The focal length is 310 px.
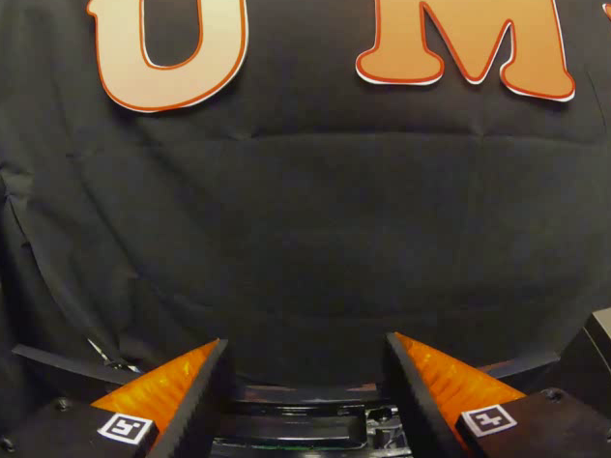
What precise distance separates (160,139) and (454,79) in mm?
480

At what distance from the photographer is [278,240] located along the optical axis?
528 millimetres

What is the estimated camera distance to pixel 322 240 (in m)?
0.520

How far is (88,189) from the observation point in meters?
0.507

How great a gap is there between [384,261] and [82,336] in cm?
75.2

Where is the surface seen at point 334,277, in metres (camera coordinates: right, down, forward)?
(0.051, 0.101, 0.551)

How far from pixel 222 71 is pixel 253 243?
1.086 feet

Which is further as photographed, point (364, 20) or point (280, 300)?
point (280, 300)

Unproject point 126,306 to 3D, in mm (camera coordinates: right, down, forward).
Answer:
(-425, 218, 631)

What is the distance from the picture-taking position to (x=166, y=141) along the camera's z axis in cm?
46.0

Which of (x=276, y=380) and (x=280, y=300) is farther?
(x=276, y=380)

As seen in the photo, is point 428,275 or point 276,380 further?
point 276,380

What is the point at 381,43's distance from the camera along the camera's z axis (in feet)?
1.170

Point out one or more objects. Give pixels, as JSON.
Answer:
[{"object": "thin dark bar", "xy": [66, 362]}]

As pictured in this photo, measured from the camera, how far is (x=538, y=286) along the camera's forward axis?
52.7 cm

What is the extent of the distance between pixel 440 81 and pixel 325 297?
0.468 m

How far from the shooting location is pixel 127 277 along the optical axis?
60.5 centimetres

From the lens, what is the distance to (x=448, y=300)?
555mm
